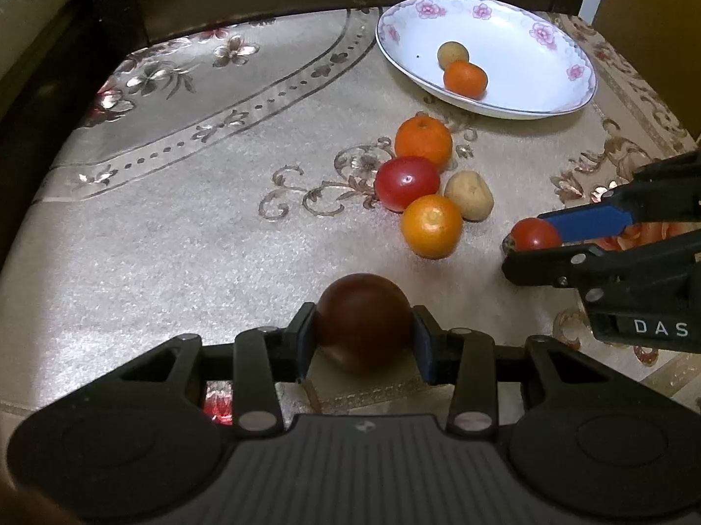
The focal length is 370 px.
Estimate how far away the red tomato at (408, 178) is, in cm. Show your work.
Actual size: about 3.5 cm
Edges: (377, 196), (434, 164)
Size in pixels = sqrt((434 - 377)^2 + (196 - 164)^2) = 65 px
Depth = focal length * actual size / size in pixels = 370 * 3.5 / 65 = 19.9 cm
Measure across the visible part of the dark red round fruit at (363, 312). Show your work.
Actual size: about 3.6 cm
Edges: (363, 274), (363, 369)
Size in pixels = 369 - 274 = 95 px
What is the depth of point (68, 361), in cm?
13.8
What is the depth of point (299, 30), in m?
0.302
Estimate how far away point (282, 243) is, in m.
0.191
